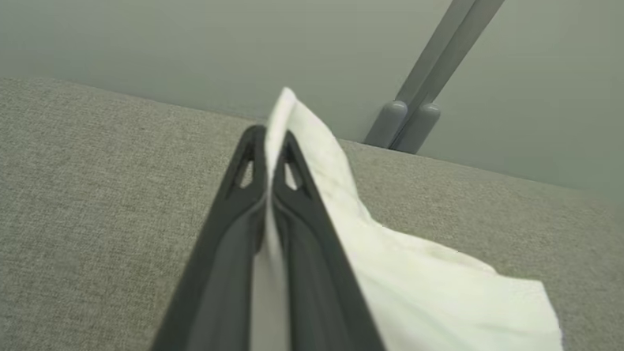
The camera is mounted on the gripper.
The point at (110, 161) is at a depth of 8.5 inches.
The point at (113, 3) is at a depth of 12.1 inches.
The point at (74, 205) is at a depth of 7.5 inches.
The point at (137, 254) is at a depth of 7.4 inches.
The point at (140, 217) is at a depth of 7.9 inches.
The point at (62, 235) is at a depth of 7.1 inches.
